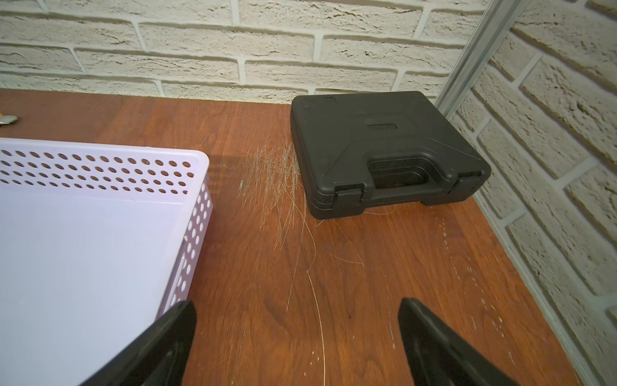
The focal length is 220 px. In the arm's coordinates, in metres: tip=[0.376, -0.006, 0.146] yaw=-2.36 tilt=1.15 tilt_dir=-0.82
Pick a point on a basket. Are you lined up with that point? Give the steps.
Basket: pixel (106, 211)
Spot straight below the gripper: (289, 347)
Offset right in the image: about -0.230 m
Offset up in the image: about 0.126 m
Image right, in the arm's axes = (cos(yaw), sin(yaw)) = (cos(-2.36), sin(-2.36)) = (-0.710, -0.704)
Image up, in the arm's axes = (-sin(yaw), cos(yaw)) = (0.704, -0.710)
Move = offset right * image right + offset up * image up = -0.230 * (-0.710, -0.704) + 0.126 * (0.704, -0.710) = (0.252, 0.072) m
Target = tip + move = (0.376, -0.006) + (0.252, 0.072) = (0.628, 0.066) m
Length of the move = sqrt(0.252^2 + 0.072^2) = 0.262 m
Lined up (within 0.02 m)? 0.262 >= 0.02, so no
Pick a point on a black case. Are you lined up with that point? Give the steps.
Black case: pixel (382, 151)
Spot straight below the gripper: (289, 347)
Offset right in the image: about 0.107 m
Offset up in the image: about 0.184 m
Image right, in the arm's axes = (cos(yaw), sin(yaw)) = (cos(-2.36), sin(-2.36)) = (-0.710, -0.704)
Image up, in the arm's axes = (-sin(yaw), cos(yaw)) = (0.704, -0.710)
Move = offset right * image right + offset up * image up = 0.107 * (-0.710, -0.704) + 0.184 * (0.704, -0.710) = (0.054, -0.206) m
Target = tip + move = (0.376, -0.006) + (0.054, -0.206) = (0.430, -0.212) m
Length of the move = sqrt(0.054^2 + (-0.206)^2) = 0.213 m
Lined up (within 0.02 m)? 0.213 >= 0.02, so no
